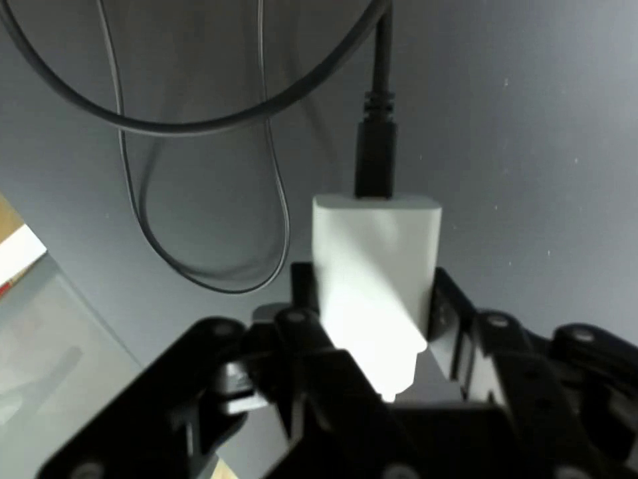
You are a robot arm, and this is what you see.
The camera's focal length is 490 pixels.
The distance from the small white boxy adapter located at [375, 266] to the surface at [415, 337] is 2.8 centimetres.
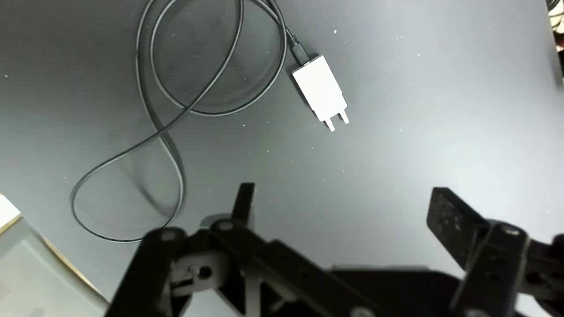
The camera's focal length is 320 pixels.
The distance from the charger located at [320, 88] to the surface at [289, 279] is 30.6 centimetres.
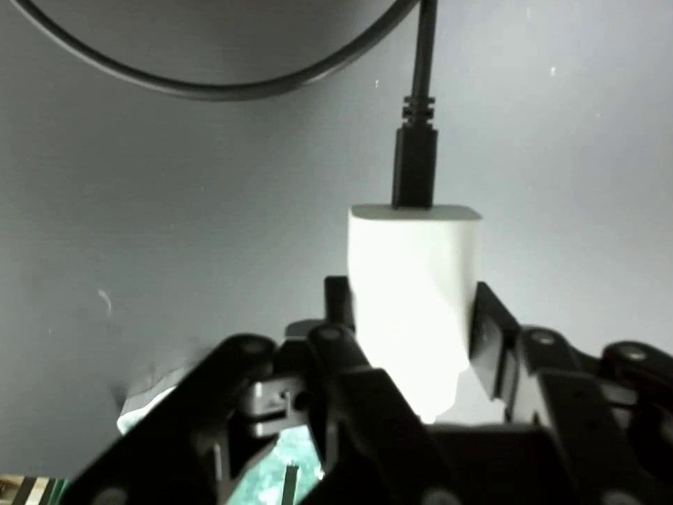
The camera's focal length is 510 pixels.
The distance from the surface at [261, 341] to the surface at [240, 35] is 18.7 centimetres.
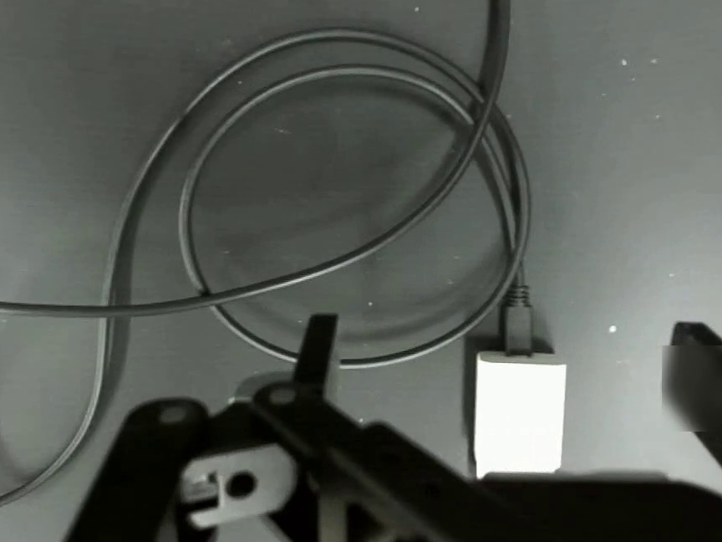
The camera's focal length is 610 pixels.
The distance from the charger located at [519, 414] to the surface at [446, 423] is 4.0 centimetres.
